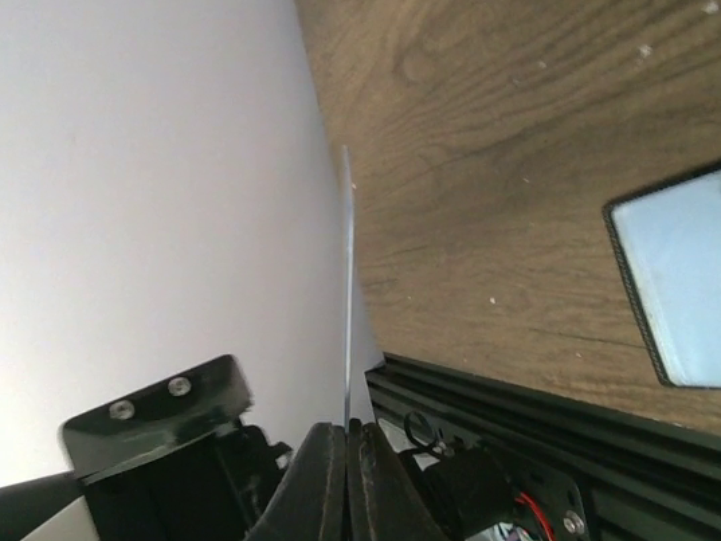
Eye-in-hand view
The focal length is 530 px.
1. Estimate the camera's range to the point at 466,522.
about 415 millimeters
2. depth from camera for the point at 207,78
about 677 millimeters
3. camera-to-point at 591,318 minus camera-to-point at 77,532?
about 155 millimeters
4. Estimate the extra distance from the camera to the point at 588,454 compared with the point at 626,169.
about 84 millimeters
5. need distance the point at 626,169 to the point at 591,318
about 96 millimeters
